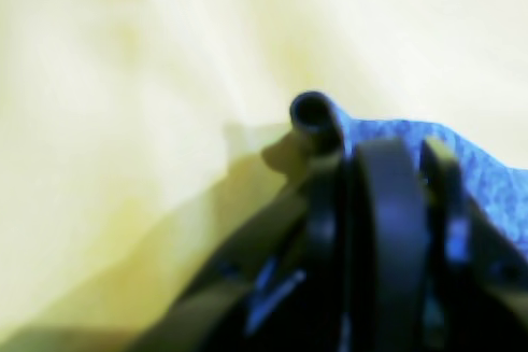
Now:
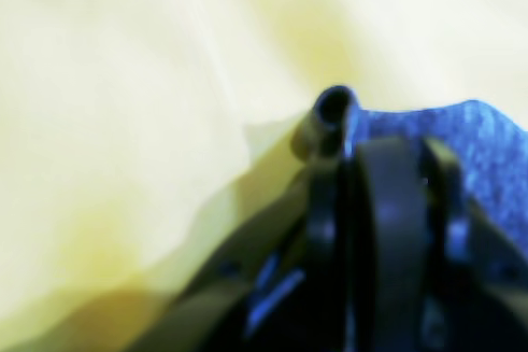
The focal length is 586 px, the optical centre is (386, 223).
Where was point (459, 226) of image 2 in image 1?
on the gripper
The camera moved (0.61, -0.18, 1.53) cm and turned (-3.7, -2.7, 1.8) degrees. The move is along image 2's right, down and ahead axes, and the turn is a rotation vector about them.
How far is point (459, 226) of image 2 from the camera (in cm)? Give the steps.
Match in image 1: it moves with the camera, so can't triangulate
Depth by eye: about 9.5 cm
